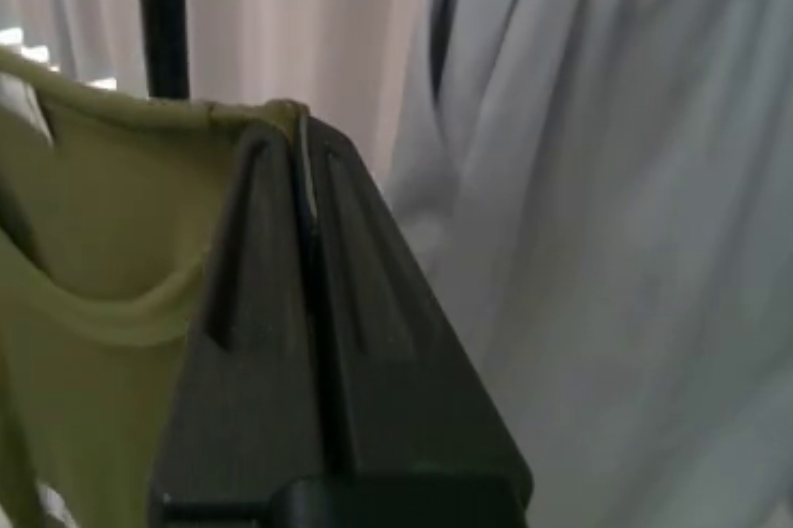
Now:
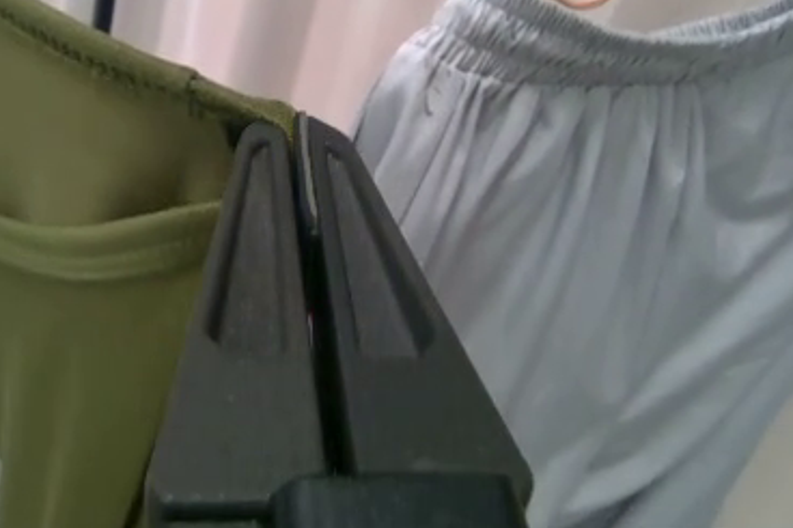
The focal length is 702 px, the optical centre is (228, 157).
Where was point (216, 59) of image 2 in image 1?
out of view
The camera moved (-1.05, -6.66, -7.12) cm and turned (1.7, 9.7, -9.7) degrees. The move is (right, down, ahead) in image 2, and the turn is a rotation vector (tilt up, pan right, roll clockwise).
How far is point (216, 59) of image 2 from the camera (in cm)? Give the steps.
Match in image 1: out of view, so can't triangulate
Depth by eye ≈ 146.7 cm
